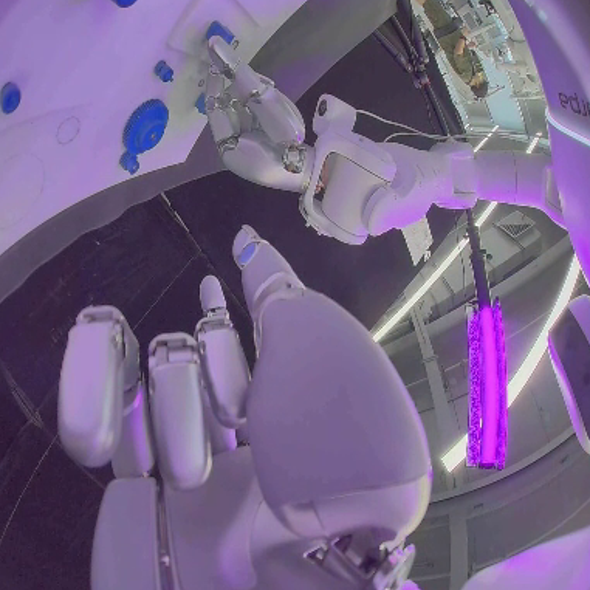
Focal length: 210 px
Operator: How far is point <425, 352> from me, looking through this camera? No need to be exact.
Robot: From the viewpoint of this photo, point <425, 352> is 242 cm away.
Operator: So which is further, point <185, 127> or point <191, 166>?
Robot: Between point <185, 127> and point <191, 166>, the one lying at greater depth is point <191, 166>.
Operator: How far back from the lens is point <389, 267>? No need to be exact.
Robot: In this image, the depth of point <389, 267> is roughly 122 cm.
